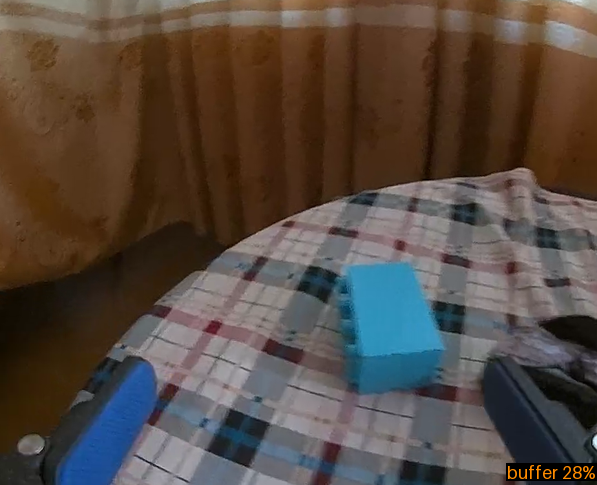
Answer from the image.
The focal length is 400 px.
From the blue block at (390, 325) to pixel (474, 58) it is 19.9 inches.
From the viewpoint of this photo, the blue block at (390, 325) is 7.0 inches away.
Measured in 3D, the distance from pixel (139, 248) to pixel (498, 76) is 45.8 inches.
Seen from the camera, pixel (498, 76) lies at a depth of 18.6 inches.
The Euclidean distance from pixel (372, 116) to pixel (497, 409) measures 23.9 inches.
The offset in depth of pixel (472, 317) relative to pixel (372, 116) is -16.4 inches.
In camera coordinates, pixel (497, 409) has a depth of 3.5 inches.
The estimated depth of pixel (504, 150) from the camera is 20.4 inches.
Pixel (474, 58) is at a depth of 19.9 inches.
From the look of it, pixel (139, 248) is 49.6 inches from the camera.
